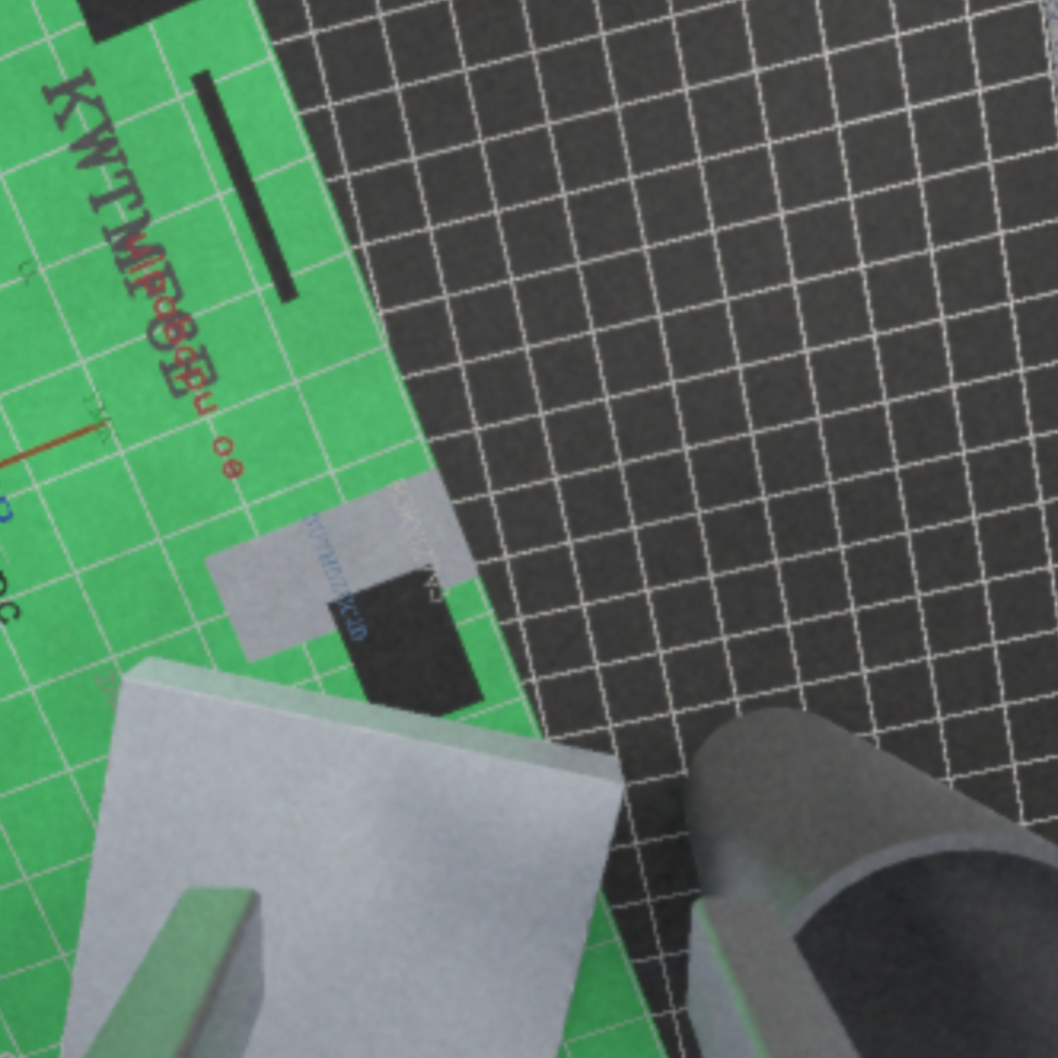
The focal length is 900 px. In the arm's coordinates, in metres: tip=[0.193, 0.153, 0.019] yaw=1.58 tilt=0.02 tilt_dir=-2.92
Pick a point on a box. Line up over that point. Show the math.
Box: at (364, 903)
Going straight down, the gripper lands at: (479, 722)
Error right in the image ≈ -0.028 m
Error up in the image ≈ -0.042 m
Image right, in the arm's axes = (cos(yaw), sin(yaw)) = (cos(1.58), sin(1.58)) = (-0.009, 1.000)
Image up, in the arm's axes = (-sin(yaw), cos(yaw)) = (-1.000, -0.009)
Move = error right × image right + error up × image up = -0.028 × (-0.009, 1.000) + (-0.042) × (-1.000, -0.009) = (0.042, -0.028) m
Goal = tip + move = (0.193, 0.153) + (0.042, -0.028) = (0.235, 0.125) m
Length of the move = √(0.042² + (-0.028)²) = 0.050 m
Already lined up (within 0.02 m)? 0.050 ≥ 0.02, so no
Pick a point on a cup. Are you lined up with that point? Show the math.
Cup: at (941, 944)
Going straight down, the gripper lands at: (479, 722)
Error right in the image ≈ 0.105 m
Error up in the image ≈ -0.035 m
Image right, in the arm's axes = (cos(yaw), sin(yaw)) = (cos(1.58), sin(1.58)) = (-0.009, 1.000)
Image up, in the arm's axes = (-sin(yaw), cos(yaw)) = (-1.000, -0.009)
Move = error right × image right + error up × image up = 0.105 × (-0.009, 1.000) + (-0.035) × (-1.000, -0.009) = (0.034, 0.105) m
Goal = tip + move = (0.193, 0.153) + (0.034, 0.105) = (0.227, 0.258) m
Length of the move = √(0.034² + 0.105²) = 0.110 m
Lined up (within 0.02 m)? 0.110 ≥ 0.02, so no
